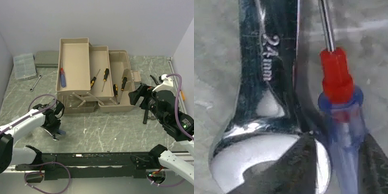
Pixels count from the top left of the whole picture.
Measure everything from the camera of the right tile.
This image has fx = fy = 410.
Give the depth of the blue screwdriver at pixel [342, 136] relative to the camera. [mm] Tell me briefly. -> Approximately 150 mm.
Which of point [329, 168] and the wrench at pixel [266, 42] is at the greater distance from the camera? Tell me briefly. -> point [329, 168]
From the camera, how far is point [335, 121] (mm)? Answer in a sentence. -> It's roughly 146 mm from the lens.
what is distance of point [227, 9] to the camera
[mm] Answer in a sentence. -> I'd say 134 mm.
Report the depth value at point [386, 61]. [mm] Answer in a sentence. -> The camera is 141 mm from point [386, 61].
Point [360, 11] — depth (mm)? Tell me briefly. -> Estimated at 131 mm.
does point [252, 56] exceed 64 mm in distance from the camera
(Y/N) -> Y
